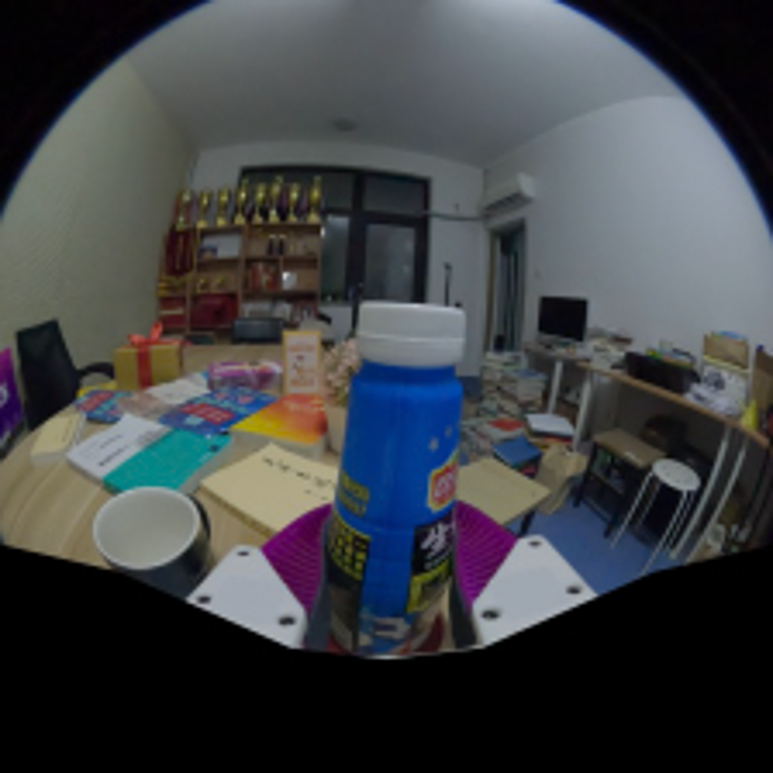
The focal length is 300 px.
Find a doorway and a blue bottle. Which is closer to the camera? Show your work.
Doorway: pixel (381, 243), depth ~ 337.2 cm
Blue bottle: pixel (398, 484), depth ~ 8.8 cm
Comparison: 8.8 < 337.2
Closer: blue bottle
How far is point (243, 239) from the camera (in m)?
2.602
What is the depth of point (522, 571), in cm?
7.5
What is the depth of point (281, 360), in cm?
114.2
